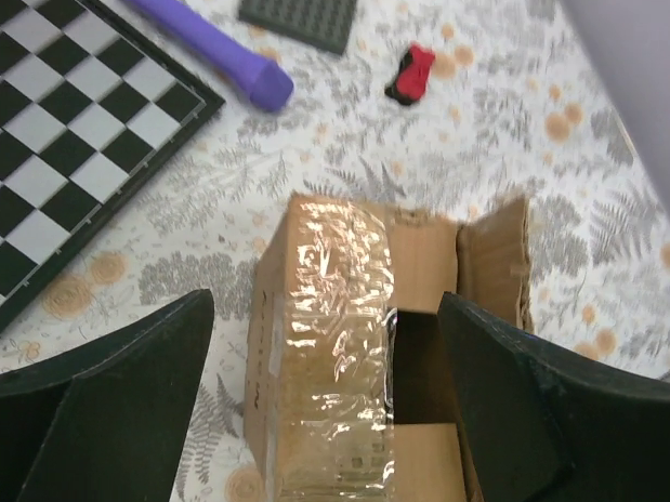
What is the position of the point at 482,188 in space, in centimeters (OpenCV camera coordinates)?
(17.9, -7.6, 51.7)

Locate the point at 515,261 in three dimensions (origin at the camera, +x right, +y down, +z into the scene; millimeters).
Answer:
(83, 5, 194)

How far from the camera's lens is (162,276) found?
0.40m

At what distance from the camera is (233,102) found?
45.4 cm

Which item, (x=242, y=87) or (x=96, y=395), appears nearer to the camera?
(x=96, y=395)

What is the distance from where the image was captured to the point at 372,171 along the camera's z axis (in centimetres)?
48.2

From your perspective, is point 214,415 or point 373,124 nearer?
point 214,415

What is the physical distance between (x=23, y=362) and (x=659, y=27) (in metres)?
0.83

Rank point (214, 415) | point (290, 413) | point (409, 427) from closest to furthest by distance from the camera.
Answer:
point (290, 413) → point (409, 427) → point (214, 415)

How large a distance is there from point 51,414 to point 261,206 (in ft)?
1.25

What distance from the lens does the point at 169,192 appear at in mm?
416

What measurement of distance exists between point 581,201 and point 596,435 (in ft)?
1.89

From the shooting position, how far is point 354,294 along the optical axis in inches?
8.19

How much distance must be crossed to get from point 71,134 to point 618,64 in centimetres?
72.1

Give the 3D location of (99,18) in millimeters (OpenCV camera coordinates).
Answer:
(-233, -229, 412)

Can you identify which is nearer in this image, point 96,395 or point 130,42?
point 96,395

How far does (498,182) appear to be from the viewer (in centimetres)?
52.5

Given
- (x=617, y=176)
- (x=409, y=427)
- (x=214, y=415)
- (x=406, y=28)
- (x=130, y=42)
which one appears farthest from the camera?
(x=617, y=176)

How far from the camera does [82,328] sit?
14.60 inches

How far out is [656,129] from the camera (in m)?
0.61

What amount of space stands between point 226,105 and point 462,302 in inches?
15.51

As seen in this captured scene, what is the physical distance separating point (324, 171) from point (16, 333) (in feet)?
1.06

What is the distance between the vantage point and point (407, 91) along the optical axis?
49.6 cm
